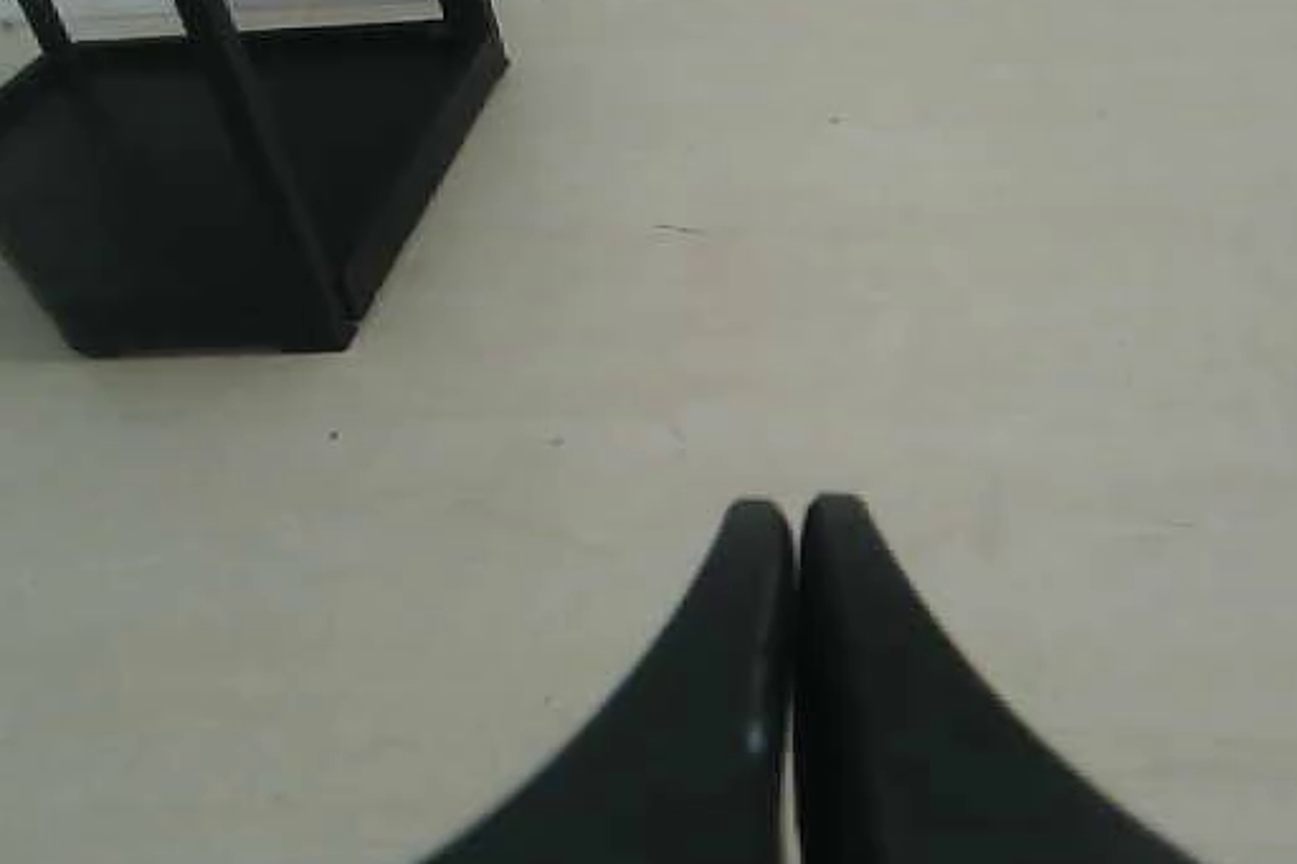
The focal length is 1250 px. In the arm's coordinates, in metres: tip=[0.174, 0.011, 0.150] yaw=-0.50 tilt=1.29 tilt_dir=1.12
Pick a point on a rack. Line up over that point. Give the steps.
Rack: pixel (226, 77)
Spot straight below the gripper: below the image
Gap right in the image ≈ -0.190 m
Gap up in the image ≈ 0.273 m
Image right, in the arm's axes = (cos(yaw), sin(yaw)) = (cos(-0.50), sin(-0.50)) = (0.878, -0.479)
Image up, in the arm's axes = (-sin(yaw), cos(yaw)) = (0.479, 0.878)
Move = gap right * image right + gap up * image up = -0.190 * (0.878, -0.479) + 0.273 * (0.479, 0.878) = (-0.036, 0.331) m
Goal = tip + move = (0.174, 0.011) + (-0.036, 0.331) = (0.138, 0.342) m
Length of the move = sqrt((-0.036)^2 + 0.331^2) = 0.333 m
Lined up already (within 0.02 m)? 0.333 >= 0.02, so no
